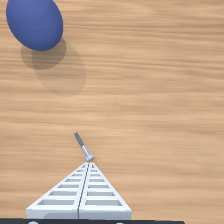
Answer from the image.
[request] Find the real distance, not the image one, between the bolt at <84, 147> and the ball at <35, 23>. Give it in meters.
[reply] 0.126m.
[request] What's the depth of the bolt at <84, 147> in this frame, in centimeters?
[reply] 12.9cm.
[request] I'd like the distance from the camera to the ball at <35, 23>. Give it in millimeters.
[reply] 120mm.
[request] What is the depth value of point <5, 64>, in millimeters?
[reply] 153mm.
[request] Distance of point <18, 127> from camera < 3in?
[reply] Nope.
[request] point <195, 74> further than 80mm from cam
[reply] Yep.
